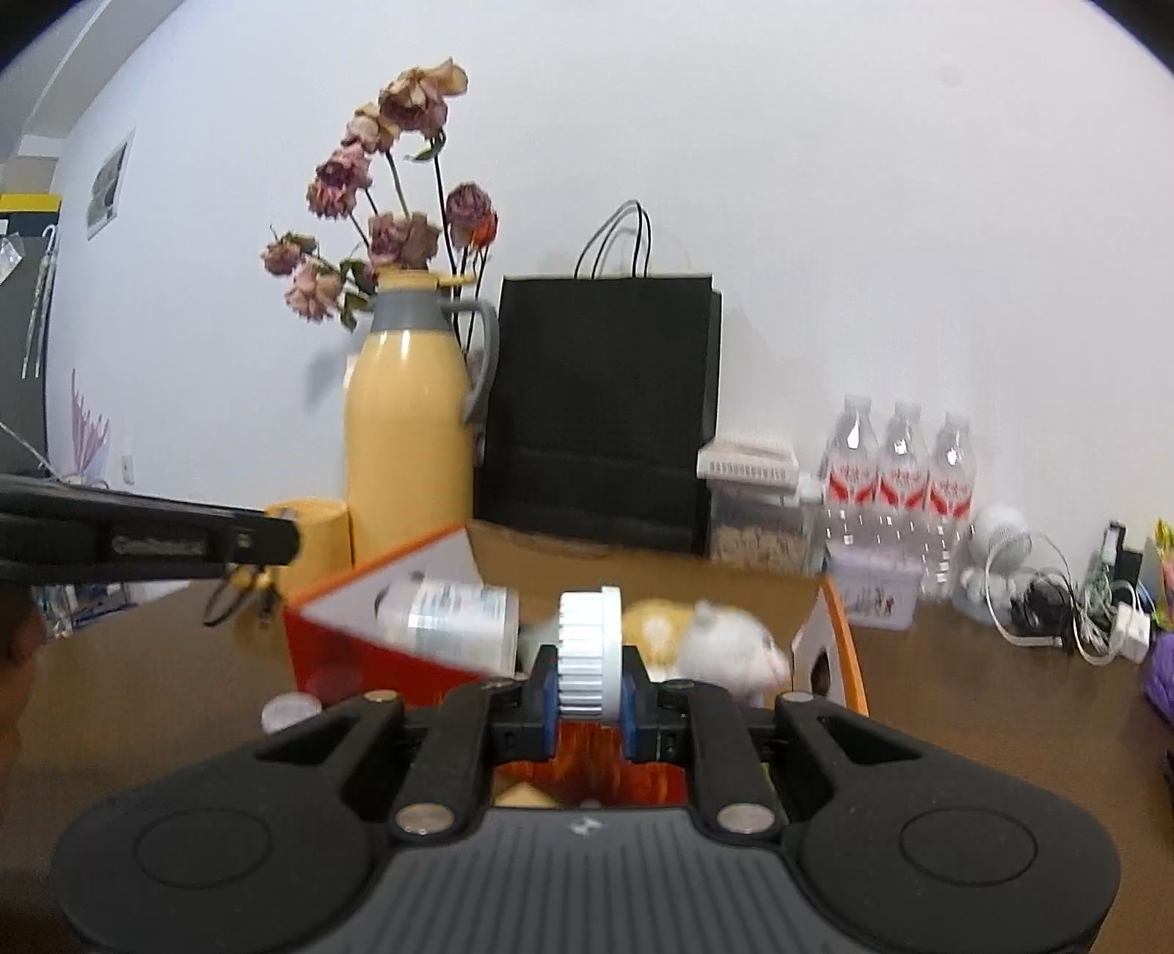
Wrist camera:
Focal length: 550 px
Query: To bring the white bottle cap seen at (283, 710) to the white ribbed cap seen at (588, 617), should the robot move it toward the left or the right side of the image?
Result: right
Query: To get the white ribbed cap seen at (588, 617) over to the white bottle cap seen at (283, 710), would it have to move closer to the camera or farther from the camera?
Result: farther
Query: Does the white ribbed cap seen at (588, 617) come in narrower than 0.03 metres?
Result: yes
